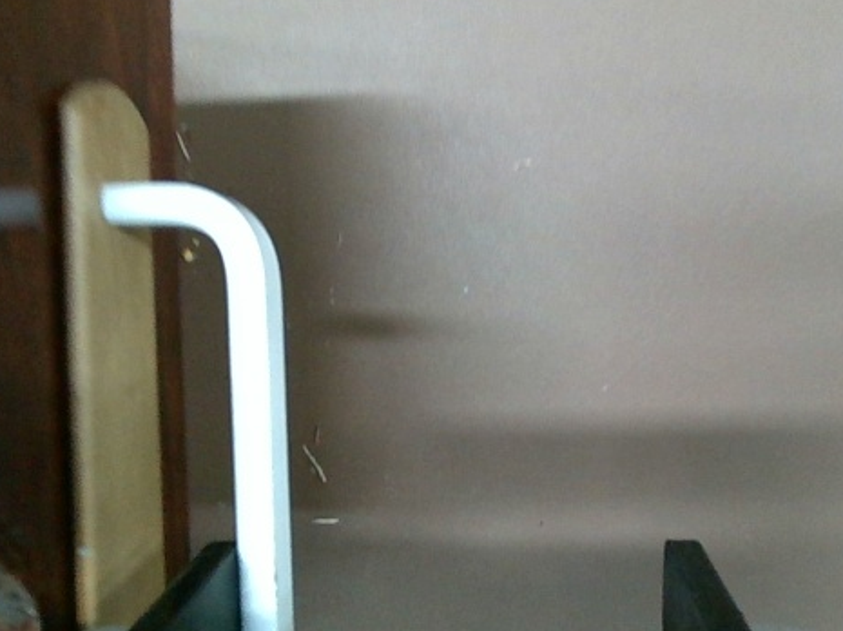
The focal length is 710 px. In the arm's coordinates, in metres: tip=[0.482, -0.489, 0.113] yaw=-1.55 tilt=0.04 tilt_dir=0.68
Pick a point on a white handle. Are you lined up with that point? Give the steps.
White handle: pixel (131, 203)
Spot straight below the gripper: (485, 428)
Offset right in the picture ≈ -0.065 m
Offset up in the picture ≈ 0.082 m
Picture right, in the arm's axes = (cos(yaw), sin(yaw)) = (cos(-1.55), sin(-1.55)) = (0.021, -1.000)
Picture up, in the arm's axes = (-sin(yaw), cos(yaw)) = (1.000, 0.021)
Move = offset right × picture right + offset up × picture up = -0.065 × (0.021, -1.000) + 0.082 × (1.000, 0.021) = (0.081, 0.067) m
Target = tip + move = (0.482, -0.489) + (0.081, 0.067) = (0.563, -0.422) m
Length of the move = √(0.081² + 0.067²) = 0.105 m
Lined up (within 0.02 m)? 0.105 ≥ 0.02, so no
